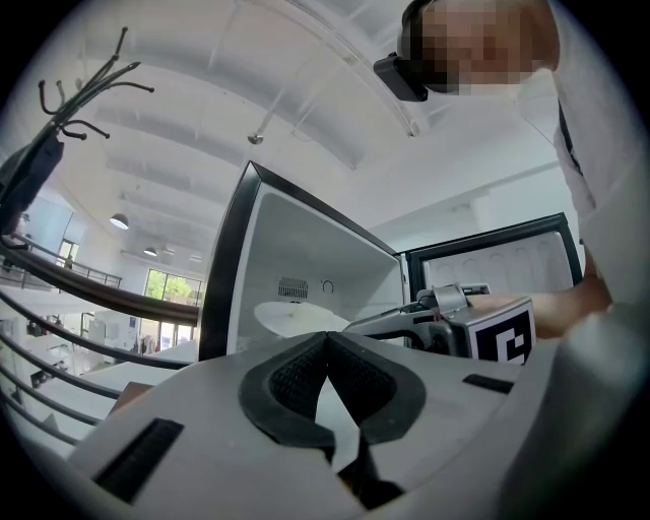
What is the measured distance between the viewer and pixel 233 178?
332.2cm

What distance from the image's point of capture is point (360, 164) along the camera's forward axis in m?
3.187

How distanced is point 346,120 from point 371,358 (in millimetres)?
3426

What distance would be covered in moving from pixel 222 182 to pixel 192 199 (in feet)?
4.530

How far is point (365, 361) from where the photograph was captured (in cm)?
6.9

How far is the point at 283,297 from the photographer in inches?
13.40

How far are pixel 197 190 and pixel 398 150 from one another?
527.0cm

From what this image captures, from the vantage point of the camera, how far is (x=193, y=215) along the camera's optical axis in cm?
404.7

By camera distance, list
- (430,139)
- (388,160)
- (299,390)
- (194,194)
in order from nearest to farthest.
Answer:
(299,390)
(430,139)
(388,160)
(194,194)

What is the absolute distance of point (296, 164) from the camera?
3232 mm

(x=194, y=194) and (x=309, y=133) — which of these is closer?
(x=309, y=133)

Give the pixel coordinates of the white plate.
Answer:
[289,318]

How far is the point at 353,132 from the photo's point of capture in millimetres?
2466

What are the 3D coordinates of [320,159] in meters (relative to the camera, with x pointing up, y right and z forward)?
(2.268, -0.124, 3.120)

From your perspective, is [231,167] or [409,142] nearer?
[409,142]

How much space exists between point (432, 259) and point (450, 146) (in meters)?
2.903

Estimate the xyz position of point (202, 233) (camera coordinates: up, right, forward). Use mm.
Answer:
(969, -4469, 4652)

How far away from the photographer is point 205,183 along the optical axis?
3.310 m
